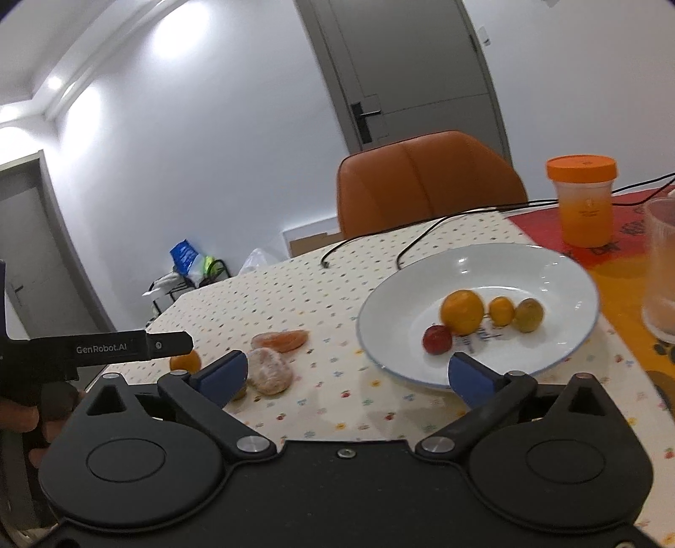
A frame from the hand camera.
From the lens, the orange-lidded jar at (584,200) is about 29.1 cm away.
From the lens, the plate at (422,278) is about 32.6 cm away.
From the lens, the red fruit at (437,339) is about 23.9 cm away.
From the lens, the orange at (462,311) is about 24.3 cm away.
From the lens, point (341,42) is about 136.0 cm away.
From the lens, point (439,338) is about 23.8 cm away.
